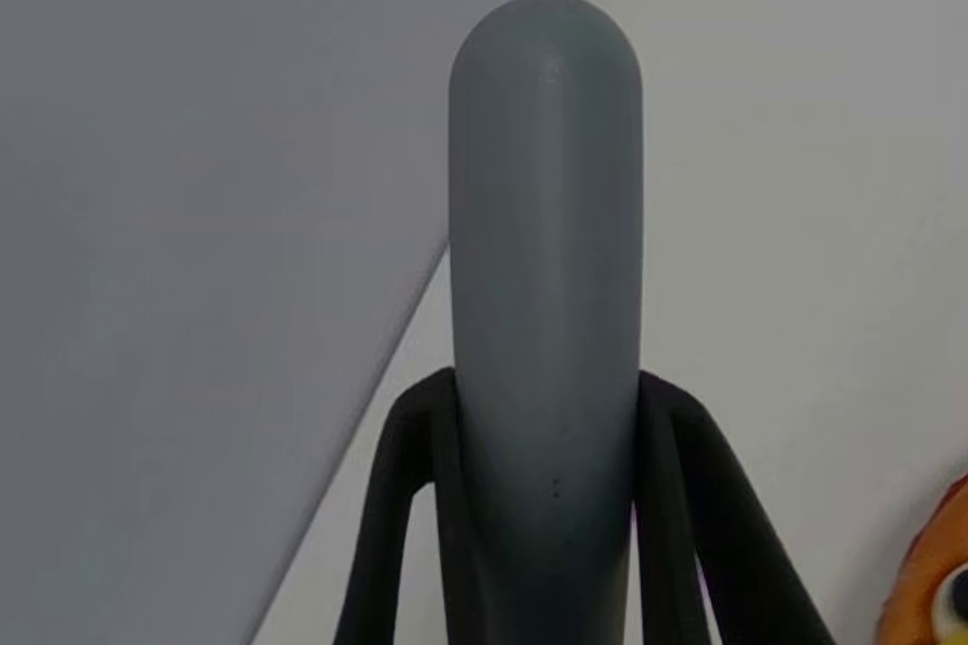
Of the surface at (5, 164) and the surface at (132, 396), the surface at (5, 164) is higher.
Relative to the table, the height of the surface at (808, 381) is zero centimetres.
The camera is twenty-seven centimetres above the table.
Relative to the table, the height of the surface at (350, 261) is four centimetres.
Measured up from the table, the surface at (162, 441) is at eight centimetres.
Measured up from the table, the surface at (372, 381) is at zero centimetres.
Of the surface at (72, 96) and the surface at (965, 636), the surface at (72, 96) is higher.
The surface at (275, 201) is eight centimetres above the table.
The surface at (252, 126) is nine centimetres above the table.
